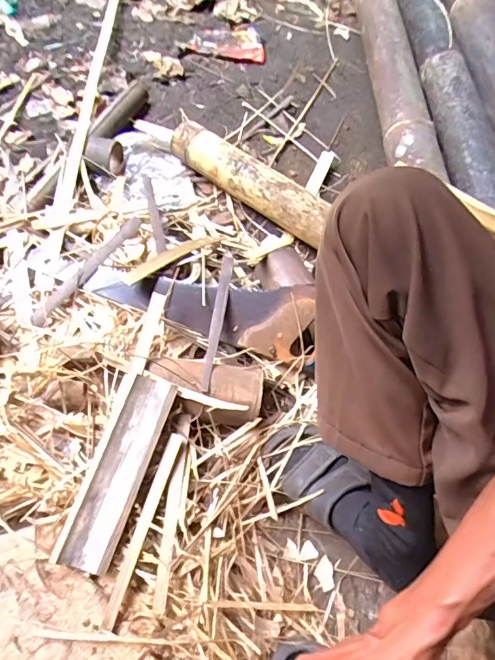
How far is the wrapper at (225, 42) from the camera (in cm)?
111.7
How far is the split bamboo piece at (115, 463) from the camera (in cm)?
55.5
